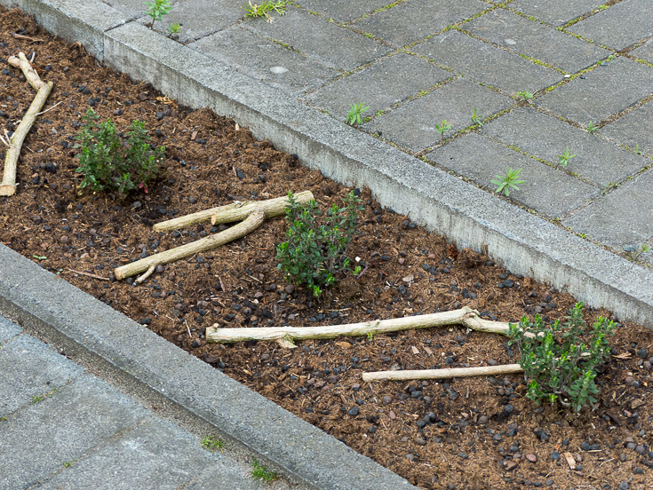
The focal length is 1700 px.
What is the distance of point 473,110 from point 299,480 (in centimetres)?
400

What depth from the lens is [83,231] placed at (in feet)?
27.0

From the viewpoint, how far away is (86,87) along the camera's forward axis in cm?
1017

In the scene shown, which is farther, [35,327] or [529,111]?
[529,111]

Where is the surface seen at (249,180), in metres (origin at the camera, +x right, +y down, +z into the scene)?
(-0.40, -0.33, 8.78)

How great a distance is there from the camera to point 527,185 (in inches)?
329

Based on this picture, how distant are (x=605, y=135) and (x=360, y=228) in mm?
1662

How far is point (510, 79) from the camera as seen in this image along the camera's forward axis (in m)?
9.97

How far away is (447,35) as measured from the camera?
10.8m

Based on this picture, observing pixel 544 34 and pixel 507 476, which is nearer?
pixel 507 476

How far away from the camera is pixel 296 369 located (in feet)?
22.5

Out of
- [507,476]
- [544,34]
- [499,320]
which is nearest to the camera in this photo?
[507,476]

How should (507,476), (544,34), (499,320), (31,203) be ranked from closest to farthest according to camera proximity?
(507,476), (499,320), (31,203), (544,34)

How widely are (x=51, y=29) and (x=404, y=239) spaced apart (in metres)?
4.01

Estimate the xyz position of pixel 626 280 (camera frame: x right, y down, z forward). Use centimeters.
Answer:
(125, 15, 705)

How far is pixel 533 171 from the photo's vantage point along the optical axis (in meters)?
8.54

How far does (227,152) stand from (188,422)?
2939 mm

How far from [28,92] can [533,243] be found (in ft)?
12.7

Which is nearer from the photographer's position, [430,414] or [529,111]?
[430,414]

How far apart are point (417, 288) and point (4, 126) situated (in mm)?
3070

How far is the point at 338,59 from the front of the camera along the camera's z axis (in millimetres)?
10313

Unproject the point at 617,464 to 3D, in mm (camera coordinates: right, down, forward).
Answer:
(1035, 781, 6036)

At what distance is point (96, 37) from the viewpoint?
10518 mm
